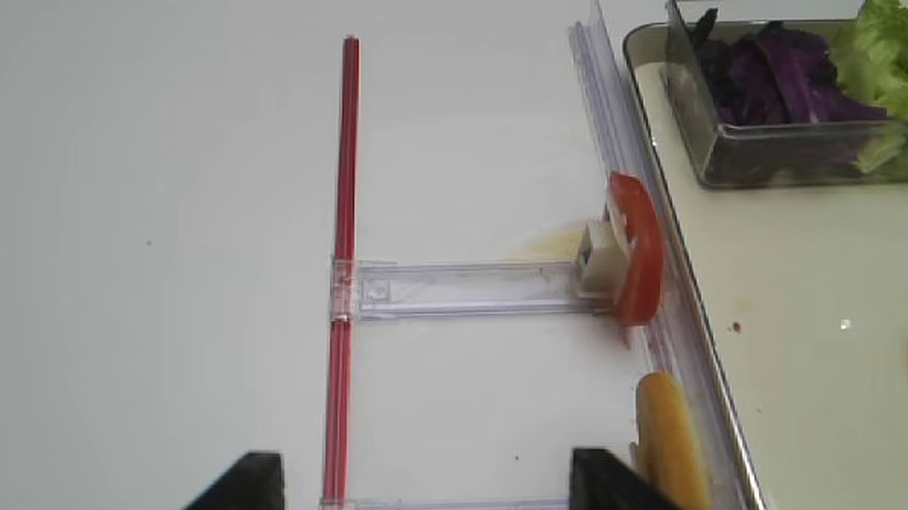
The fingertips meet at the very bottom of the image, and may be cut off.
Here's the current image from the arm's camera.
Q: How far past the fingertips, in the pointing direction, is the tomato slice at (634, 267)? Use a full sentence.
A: The remaining forward travel before the fingers are even with the tomato slice at (634, 267) is 0.239 m.
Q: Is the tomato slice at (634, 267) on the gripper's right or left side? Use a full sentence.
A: In the photo, the tomato slice at (634, 267) is found to the right of the gripper.
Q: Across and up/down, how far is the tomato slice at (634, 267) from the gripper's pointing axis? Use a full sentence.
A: To center the tomato slice at (634, 267) on the tool axis, the gripper moves 0.103 m to the right and 0.032 m down.
